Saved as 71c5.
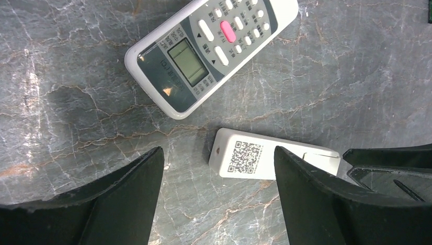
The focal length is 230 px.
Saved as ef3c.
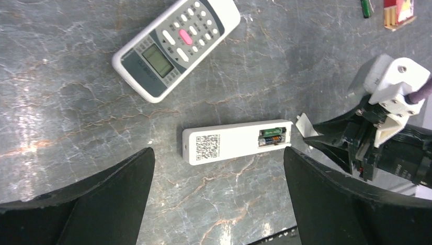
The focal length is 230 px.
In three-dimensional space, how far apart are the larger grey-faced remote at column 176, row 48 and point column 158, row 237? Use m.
0.200 meters

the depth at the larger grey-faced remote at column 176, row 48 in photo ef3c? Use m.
0.207 meters

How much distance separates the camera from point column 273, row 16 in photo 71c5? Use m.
0.165 meters

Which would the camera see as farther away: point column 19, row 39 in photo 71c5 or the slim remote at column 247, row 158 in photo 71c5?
The slim remote at column 247, row 158 in photo 71c5

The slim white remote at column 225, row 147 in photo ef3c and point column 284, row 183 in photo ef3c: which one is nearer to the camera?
The slim white remote at column 225, row 147 in photo ef3c

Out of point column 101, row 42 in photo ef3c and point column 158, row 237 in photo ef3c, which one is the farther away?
Point column 158, row 237 in photo ef3c

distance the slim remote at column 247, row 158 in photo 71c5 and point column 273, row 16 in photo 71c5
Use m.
0.109 meters

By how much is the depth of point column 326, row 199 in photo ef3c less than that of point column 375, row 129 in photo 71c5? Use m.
0.221 meters

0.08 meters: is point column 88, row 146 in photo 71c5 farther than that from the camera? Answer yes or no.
Yes

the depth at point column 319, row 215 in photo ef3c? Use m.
0.094 meters

